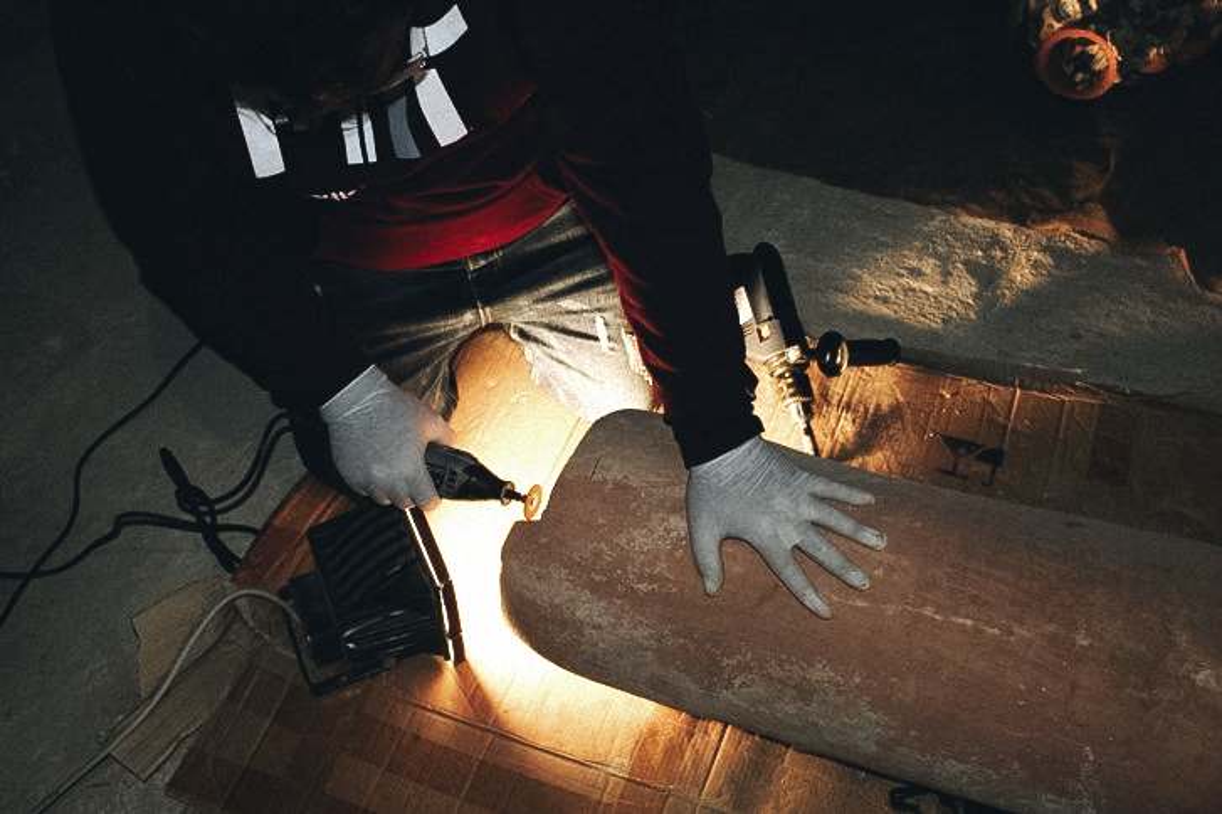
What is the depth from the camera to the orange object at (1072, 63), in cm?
197.9
